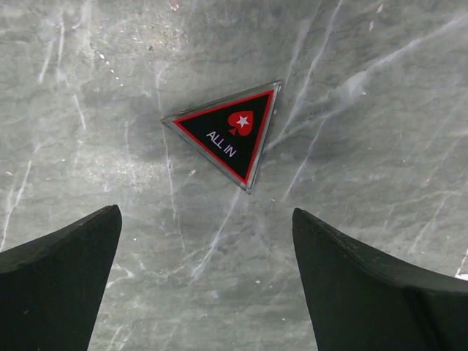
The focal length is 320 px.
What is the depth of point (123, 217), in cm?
21.1
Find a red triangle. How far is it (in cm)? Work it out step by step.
Location: (231, 135)
Endpoints: (221, 99), (250, 188)
Apparent size = sqrt((250 - 221)^2 + (188 - 99)^2) = 94 px
Physical size: about 5.7 cm
Distance = focal length * physical size / apparent size = 320 * 5.7 / 94 = 19.4 cm
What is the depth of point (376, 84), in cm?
18.0
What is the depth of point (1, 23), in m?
0.164
